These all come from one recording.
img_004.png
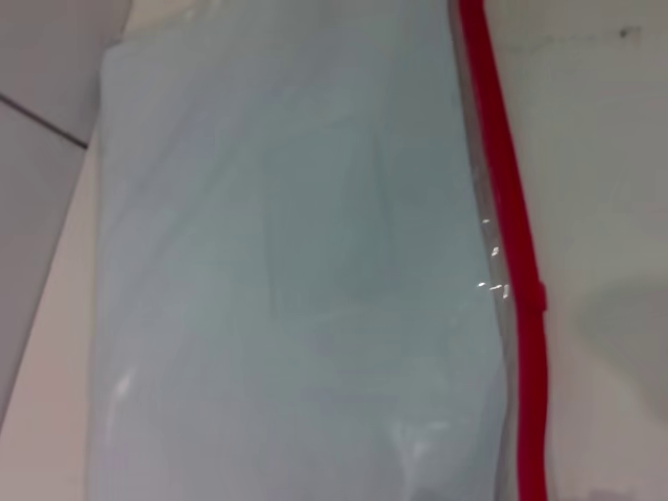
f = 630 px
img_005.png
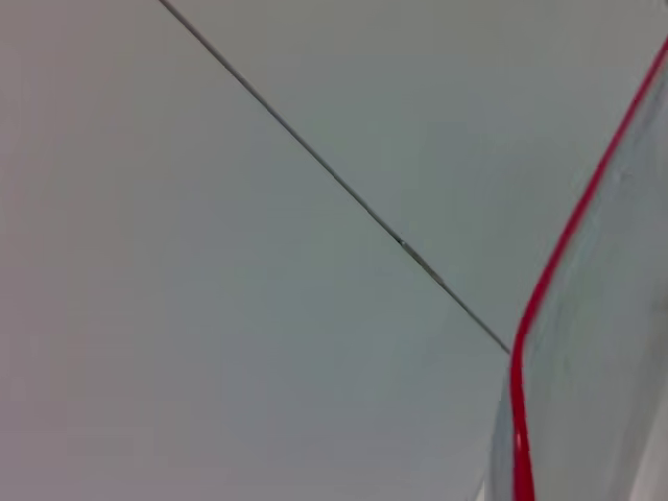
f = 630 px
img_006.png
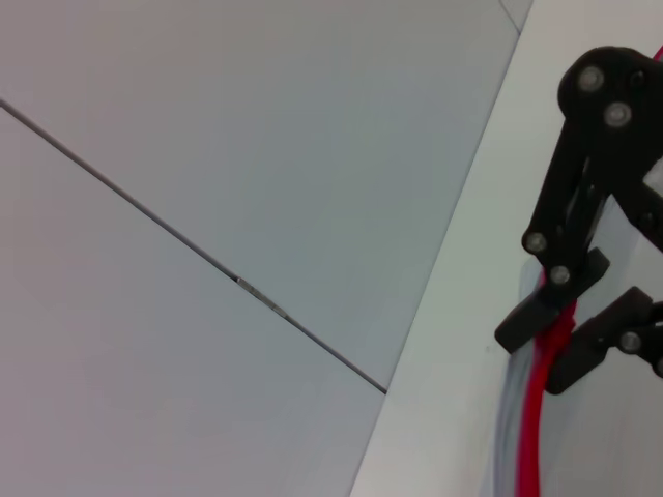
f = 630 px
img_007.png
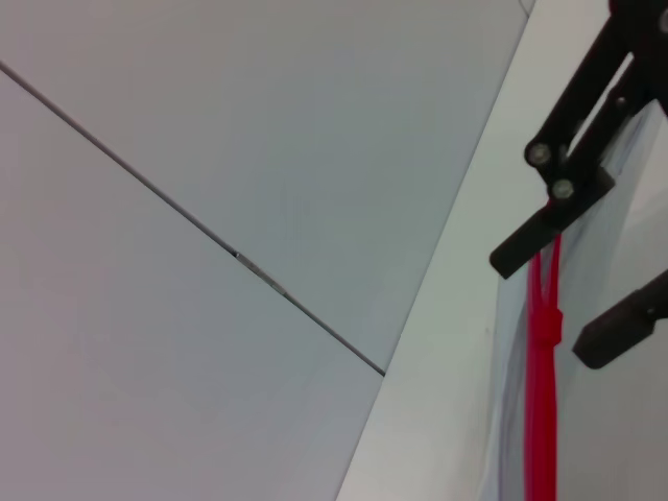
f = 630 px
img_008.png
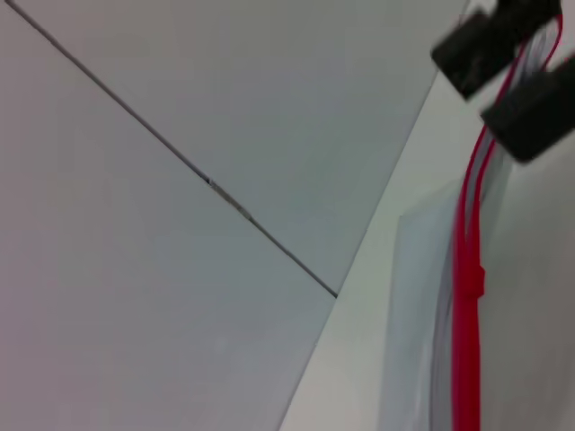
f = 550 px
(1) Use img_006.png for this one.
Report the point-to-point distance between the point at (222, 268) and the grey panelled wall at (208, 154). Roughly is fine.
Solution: A straight line from the point at (222, 268) to the grey panelled wall at (208, 154) would be 7 cm long.
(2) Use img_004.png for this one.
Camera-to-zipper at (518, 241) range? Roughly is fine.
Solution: In camera coordinates, the zipper at (518, 241) has a depth of 27 cm.
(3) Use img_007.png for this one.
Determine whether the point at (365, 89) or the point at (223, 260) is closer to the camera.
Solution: Looking at the point at (365, 89) and the point at (223, 260), the camera sits closer to the point at (223, 260).
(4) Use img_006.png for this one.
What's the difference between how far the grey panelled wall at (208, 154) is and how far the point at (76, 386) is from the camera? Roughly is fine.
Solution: The distance from the camera to the grey panelled wall at (208, 154) exceeds that to the point at (76, 386) by 6 cm.
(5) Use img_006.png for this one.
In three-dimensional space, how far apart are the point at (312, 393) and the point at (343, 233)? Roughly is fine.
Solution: In the real scene, the point at (312, 393) and the point at (343, 233) are separated by 12 cm, point to point.
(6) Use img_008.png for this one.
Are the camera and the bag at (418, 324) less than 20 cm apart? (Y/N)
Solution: N
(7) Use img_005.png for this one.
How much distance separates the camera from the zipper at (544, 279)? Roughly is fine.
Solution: Seen from the camera, the zipper at (544, 279) lies at a depth of 52 cm.
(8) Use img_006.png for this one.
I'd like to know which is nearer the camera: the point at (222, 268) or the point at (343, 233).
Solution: Comparing the point at (222, 268) and the point at (343, 233), the smaller distance from the camera belongs to the point at (222, 268).
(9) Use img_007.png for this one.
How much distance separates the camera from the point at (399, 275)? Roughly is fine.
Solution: The range from the camera to the point at (399, 275) is 52 cm.
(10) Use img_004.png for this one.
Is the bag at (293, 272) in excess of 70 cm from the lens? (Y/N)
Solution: N
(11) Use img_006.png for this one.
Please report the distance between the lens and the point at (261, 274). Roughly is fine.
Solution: The z-distance from the camera to the point at (261, 274) is 42 cm.
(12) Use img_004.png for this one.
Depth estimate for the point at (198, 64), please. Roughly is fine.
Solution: The point at (198, 64) lies at roughly 39 cm from the camera.
